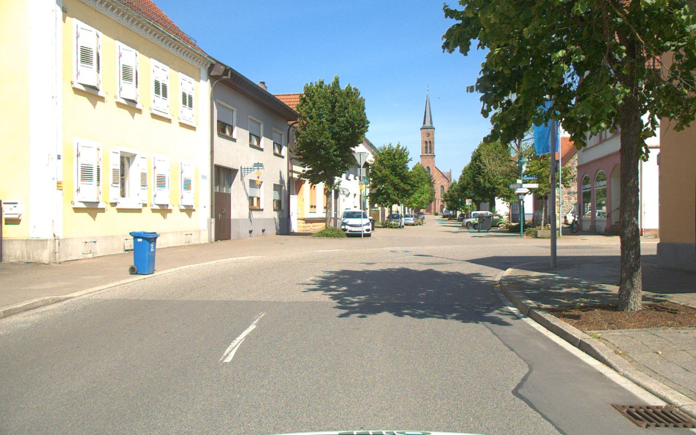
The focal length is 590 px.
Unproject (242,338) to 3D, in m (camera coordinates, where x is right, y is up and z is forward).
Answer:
(-1.36, -1.44, 7.12)

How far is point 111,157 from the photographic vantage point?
1750 cm

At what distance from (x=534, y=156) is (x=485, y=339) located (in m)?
29.1

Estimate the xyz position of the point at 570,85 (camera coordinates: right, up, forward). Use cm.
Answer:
(294, 167, 793)

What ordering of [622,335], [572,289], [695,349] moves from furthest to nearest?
[572,289], [622,335], [695,349]

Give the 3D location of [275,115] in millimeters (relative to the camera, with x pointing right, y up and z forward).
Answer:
(-4481, 5390, 33420)

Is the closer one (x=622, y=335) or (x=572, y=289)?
(x=622, y=335)

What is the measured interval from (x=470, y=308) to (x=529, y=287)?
74.5 inches

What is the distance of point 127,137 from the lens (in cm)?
1838

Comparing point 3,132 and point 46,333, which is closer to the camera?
point 46,333

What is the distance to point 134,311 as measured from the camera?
9.09 meters

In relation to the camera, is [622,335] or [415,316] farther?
[415,316]

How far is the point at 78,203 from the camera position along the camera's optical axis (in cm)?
1590

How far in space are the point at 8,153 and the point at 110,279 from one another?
203 inches

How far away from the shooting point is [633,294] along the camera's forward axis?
375 inches

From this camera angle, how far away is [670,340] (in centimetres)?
625

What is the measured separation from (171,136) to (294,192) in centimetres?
1803

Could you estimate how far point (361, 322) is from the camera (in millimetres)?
8156

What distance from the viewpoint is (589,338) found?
6.52 metres

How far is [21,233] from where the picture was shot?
14979mm

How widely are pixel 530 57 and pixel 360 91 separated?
24765mm

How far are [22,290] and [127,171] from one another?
350 inches

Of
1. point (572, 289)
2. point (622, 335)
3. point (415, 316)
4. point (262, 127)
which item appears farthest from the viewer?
point (262, 127)
